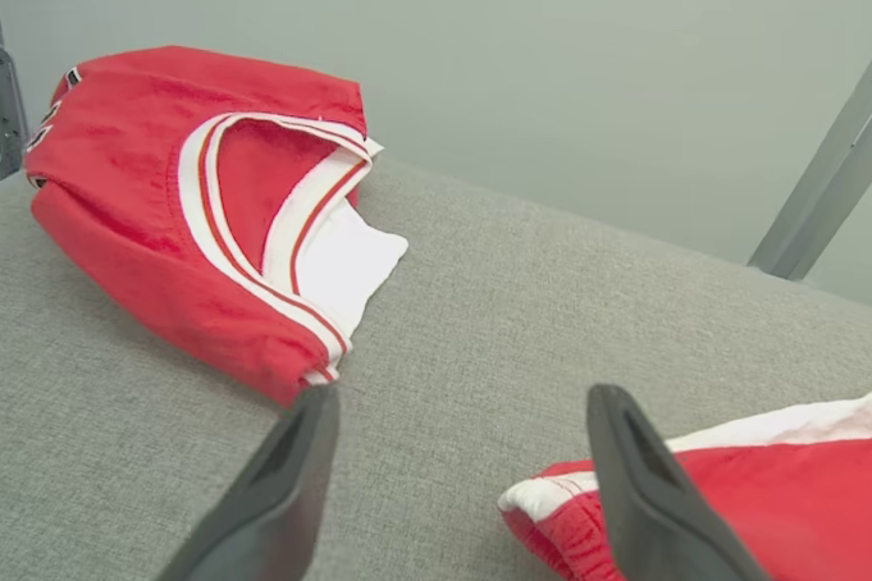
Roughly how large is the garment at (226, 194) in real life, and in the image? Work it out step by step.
Actual size ≈ 17.3 cm
Endpoints: (53, 102), (385, 279)
Apparent size = √((385 - 53)² + (279 - 102)²) = 376 px
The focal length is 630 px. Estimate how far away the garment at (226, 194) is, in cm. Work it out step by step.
Distance from the camera = focal length · actual size / apparent size = 630 · 17.3 / 376 = 29.0 cm
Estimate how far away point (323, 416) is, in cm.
9.5
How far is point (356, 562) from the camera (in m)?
0.213
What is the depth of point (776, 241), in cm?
73.2
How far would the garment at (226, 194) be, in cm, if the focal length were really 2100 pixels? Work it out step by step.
Distance from the camera = focal length · actual size / apparent size = 2100 · 17.3 / 376 = 96.6 cm
